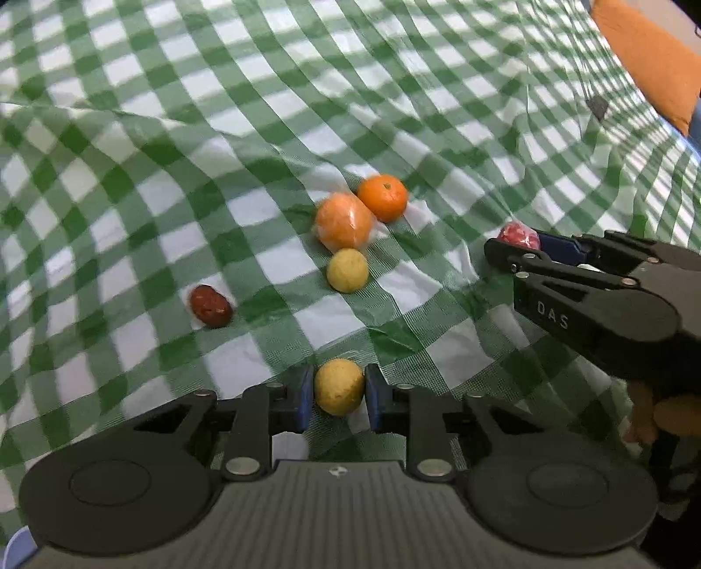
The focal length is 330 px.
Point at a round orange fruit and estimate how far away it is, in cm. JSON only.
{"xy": [383, 192], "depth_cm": 22.0}
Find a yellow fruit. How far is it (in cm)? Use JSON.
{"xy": [346, 271], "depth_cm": 19.4}
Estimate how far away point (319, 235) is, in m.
0.212
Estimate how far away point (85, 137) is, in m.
0.171
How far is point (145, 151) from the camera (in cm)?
19.3
